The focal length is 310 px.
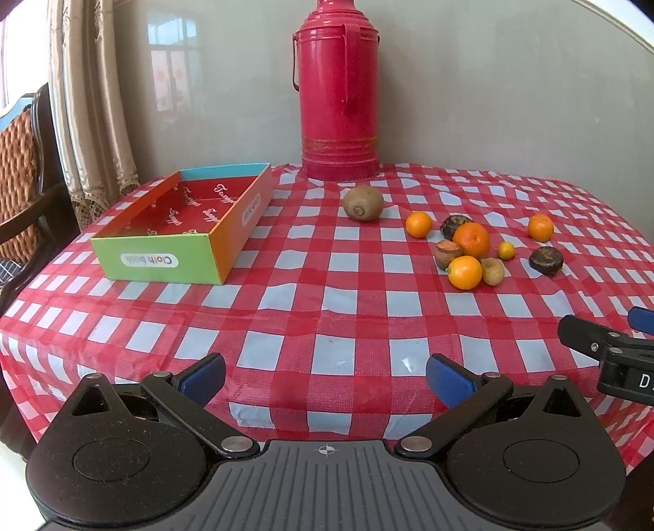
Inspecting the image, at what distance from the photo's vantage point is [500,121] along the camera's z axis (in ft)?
1.756

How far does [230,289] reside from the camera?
0.282 m

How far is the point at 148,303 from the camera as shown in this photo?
26.6 centimetres

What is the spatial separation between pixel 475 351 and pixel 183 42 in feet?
2.603

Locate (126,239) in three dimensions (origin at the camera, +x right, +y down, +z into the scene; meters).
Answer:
(-0.198, -0.043, 0.254)

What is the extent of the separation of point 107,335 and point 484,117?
2.481 ft

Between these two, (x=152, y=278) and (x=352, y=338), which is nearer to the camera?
(x=352, y=338)

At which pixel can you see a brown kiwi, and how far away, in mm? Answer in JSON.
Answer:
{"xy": [363, 203], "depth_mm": 368}

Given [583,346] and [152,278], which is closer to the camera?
[583,346]

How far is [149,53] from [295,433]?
826 millimetres

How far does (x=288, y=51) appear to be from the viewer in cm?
49.8

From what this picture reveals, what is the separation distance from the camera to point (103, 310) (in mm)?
257

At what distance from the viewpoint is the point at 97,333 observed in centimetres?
23.1

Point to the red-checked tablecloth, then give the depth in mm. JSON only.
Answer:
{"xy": [328, 317], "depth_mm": 249}

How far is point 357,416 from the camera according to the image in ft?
0.611

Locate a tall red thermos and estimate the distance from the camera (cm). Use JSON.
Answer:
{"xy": [339, 90], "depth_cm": 41.7}

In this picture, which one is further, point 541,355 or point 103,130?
point 103,130

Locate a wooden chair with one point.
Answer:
(24, 188)

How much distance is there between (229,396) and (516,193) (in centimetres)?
55.7

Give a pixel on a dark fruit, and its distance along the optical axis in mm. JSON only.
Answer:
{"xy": [545, 260], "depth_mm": 273}

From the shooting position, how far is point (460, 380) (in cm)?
10.2

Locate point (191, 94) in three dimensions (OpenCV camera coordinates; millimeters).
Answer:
(-311, -432, 557)
